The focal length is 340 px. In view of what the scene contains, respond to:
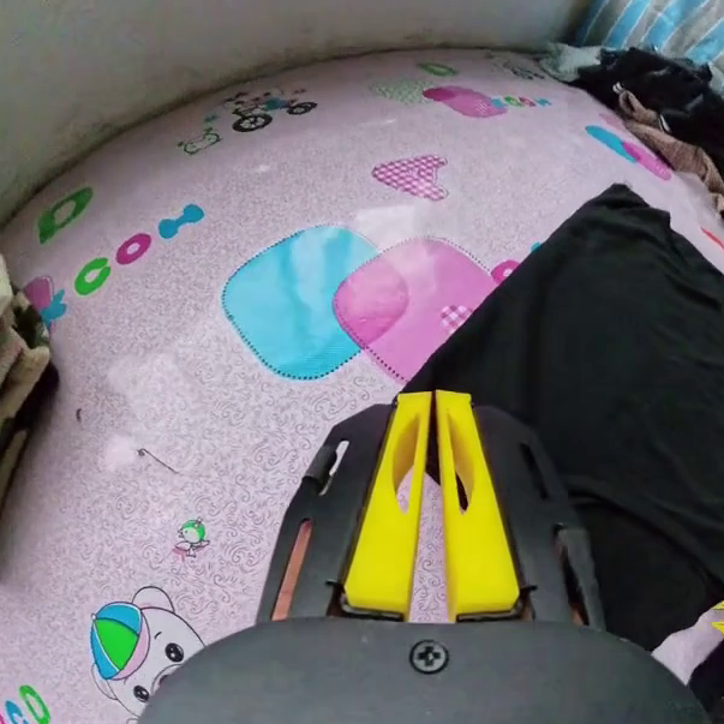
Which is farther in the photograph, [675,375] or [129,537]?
[675,375]

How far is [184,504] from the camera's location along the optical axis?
176 mm

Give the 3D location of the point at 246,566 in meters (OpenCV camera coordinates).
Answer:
(-0.068, 0.109, 0.162)

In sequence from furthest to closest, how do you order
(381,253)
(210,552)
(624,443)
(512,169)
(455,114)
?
(455,114)
(512,169)
(381,253)
(624,443)
(210,552)

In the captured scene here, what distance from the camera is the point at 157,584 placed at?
153mm

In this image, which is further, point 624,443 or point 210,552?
point 624,443

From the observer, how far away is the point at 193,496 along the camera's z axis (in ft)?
0.584

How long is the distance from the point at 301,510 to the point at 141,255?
29.0 centimetres

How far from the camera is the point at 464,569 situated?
0.060m

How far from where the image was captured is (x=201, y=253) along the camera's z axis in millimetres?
260

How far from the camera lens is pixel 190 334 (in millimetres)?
226

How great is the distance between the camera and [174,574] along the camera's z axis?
0.156 metres

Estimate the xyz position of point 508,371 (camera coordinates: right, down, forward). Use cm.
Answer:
(9.7, 0.5, 21.1)

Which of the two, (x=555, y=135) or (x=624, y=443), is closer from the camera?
(x=624, y=443)

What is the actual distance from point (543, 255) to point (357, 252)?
161 millimetres

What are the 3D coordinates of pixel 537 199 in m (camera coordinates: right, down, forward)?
(0.181, -0.182, 0.314)

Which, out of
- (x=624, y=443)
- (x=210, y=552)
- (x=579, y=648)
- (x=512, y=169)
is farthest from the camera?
(x=512, y=169)

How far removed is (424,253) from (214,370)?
178mm

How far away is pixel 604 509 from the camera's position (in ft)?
0.560

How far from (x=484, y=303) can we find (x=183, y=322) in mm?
219

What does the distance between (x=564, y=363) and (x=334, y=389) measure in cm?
16.5

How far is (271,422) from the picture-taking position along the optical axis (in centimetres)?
20.0

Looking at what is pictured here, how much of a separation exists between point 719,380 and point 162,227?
22.14 inches
